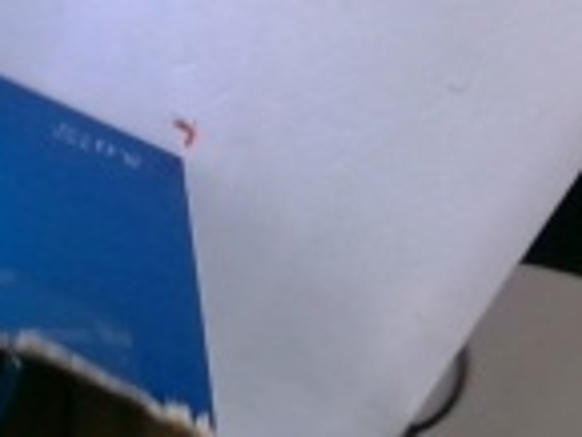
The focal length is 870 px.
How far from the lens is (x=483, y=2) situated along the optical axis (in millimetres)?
334

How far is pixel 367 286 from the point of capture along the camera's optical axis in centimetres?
37.4

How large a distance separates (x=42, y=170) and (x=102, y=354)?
0.09 m

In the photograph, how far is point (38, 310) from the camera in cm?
18.3

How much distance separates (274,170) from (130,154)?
2.50 inches

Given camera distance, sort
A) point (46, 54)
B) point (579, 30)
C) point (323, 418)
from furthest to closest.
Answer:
point (323, 418)
point (579, 30)
point (46, 54)

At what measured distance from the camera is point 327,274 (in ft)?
1.21

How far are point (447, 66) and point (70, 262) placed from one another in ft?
0.61

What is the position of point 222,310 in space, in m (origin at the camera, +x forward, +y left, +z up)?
(0.367, 0.030, -0.038)

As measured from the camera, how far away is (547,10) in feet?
1.11

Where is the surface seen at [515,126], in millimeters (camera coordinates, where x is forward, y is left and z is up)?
(356, -84, 36)

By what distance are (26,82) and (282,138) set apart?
101mm

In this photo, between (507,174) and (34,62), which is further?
(507,174)

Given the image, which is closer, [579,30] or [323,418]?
[579,30]

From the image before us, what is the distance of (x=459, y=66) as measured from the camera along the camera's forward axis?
34.2 cm

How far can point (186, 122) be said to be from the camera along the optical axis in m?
0.33

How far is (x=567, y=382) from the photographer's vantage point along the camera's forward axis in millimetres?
1322

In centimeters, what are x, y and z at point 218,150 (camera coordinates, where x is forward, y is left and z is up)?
(33.9, 2.9, 2.7)

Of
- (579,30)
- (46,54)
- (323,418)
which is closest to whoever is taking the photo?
(46,54)

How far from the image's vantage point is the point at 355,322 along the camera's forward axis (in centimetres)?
38.0

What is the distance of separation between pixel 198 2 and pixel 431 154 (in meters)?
0.11

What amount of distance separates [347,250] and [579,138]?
0.323 feet
